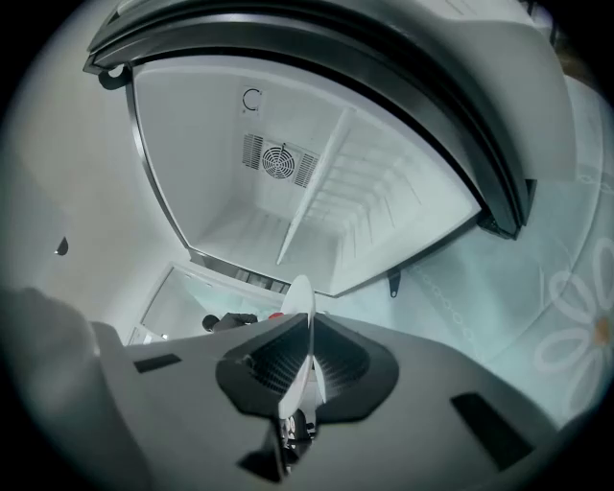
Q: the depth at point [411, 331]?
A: 18.6 cm.
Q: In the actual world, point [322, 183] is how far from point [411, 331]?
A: 35.5 cm.
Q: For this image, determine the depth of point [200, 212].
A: 28.7 cm.
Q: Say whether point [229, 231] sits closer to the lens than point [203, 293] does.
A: Yes.
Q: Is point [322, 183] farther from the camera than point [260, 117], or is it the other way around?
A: Point [322, 183].
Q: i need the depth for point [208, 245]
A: 31.8 cm.
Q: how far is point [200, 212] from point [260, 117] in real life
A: 24.6 cm.
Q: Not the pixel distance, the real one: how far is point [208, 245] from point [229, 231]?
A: 6.7 cm.
